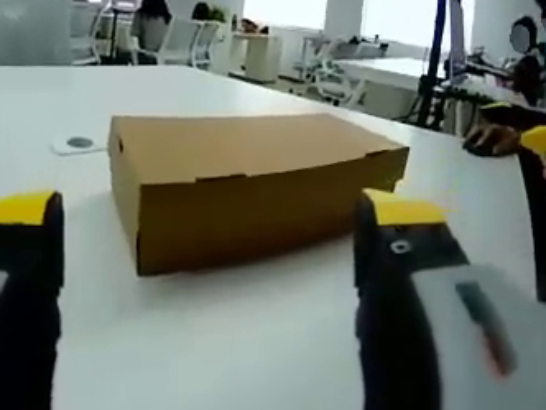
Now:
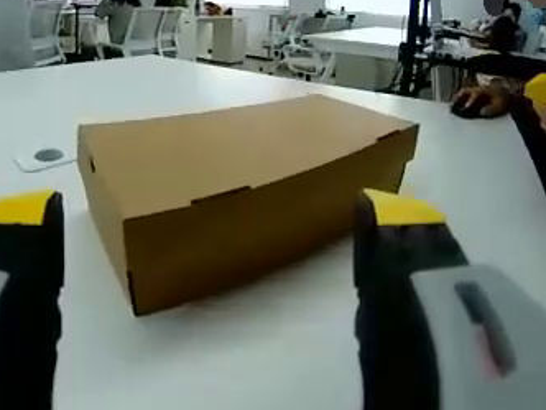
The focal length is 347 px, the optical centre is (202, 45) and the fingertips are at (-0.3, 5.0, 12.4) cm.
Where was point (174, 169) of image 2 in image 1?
[190, 156]
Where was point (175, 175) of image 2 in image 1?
[189, 159]
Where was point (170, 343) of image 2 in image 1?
[164, 301]
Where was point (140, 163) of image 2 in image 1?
[161, 148]
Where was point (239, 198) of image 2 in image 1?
[237, 182]
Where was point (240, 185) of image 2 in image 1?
[239, 172]
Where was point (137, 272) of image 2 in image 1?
[145, 234]
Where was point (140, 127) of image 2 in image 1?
[166, 123]
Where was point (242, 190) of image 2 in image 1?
[240, 176]
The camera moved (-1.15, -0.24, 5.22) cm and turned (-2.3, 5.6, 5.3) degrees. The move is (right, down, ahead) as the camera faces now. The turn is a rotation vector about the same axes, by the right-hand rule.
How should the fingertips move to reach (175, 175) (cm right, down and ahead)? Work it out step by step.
Same point in image 1: (189, 159)
Lens distortion: small
Corrected for the turn = (189, 159) rotated by (2.3, -5.6, -5.3) degrees = (165, 147)
Disparity in y = 147 - 175 = -28 px
Pixels from centre = 147 - 45 = 102 px
Depth = (focal length * move down - pixels from centre * move ahead) / disparity = (347 * (-0.24) - 102 * 5.22) / (-28) = (-83.28 - 532.44) / (-28) = -615.72 / (-28) = 22.0 cm
Right of the camera ≈ -1.9 cm
Down from the camera ≈ 8.7 cm
From the fingertips = (right, down, depth) - fingertips = (-1.9, 8.7, 22.0) - (-0.3, 5.0, 12.4) = (-1.6, 3.7, 9.6) cm
Between the fingers? no
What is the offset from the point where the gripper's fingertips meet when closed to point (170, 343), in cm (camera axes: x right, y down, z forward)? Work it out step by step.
Same point in image 1: (164, 301)
Lens distortion: too large to triangulate
Estimated depth ≈ 15.8 cm
Right of the camera ≈ -2.1 cm
Down from the camera ≈ 18.8 cm
From the fingertips = (right, down, depth) - fingertips = (-2.1, 18.8, 15.8) - (-0.3, 5.0, 12.4) = (-1.8, 13.8, 3.4) cm
Between the fingers? no
